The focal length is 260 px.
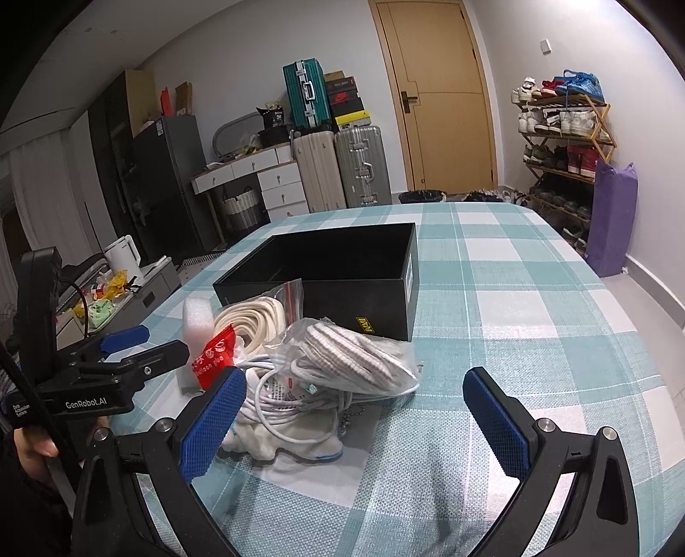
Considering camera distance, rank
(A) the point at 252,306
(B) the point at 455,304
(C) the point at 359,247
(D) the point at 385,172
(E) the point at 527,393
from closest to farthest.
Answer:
1. (E) the point at 527,393
2. (A) the point at 252,306
3. (B) the point at 455,304
4. (C) the point at 359,247
5. (D) the point at 385,172

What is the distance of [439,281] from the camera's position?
29.7 cm

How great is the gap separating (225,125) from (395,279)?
2.637 metres

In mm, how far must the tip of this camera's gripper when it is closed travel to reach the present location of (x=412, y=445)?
68

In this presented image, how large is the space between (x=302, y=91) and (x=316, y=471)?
2.141 meters

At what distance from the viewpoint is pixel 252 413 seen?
142mm

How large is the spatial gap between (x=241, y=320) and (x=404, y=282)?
134 mm

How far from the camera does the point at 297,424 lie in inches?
5.70

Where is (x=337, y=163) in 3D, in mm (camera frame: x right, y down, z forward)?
(-137, -1004, 1796)

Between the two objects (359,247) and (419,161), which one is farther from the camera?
(419,161)

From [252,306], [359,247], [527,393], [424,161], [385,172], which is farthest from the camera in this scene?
[424,161]

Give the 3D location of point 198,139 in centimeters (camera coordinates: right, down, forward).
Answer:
(-156.1, -156.4, 192.2)

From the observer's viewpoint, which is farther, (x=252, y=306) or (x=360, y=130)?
(x=360, y=130)

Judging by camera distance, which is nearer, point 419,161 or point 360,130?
point 360,130

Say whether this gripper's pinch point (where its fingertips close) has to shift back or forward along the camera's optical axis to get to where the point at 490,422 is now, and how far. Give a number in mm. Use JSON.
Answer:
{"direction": "back", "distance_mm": 51}

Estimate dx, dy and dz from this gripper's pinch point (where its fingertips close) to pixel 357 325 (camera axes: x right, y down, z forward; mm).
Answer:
(1, -14, 73)

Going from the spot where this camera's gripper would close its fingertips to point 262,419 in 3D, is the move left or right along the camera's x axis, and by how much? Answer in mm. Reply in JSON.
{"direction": "left", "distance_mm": 51}

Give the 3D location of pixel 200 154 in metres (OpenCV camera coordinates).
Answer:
(-1.528, -1.405, 1.976)

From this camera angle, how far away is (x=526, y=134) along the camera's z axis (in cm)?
114.6

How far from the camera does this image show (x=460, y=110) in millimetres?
1841

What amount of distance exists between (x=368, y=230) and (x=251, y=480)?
10.03 inches

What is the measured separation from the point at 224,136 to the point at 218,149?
5.66 inches

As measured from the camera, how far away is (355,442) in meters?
0.153

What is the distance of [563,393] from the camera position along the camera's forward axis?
139mm

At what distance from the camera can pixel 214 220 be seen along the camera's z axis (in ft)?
7.098

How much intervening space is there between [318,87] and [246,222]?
1.274 meters

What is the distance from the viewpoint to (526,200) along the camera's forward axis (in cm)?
151.3
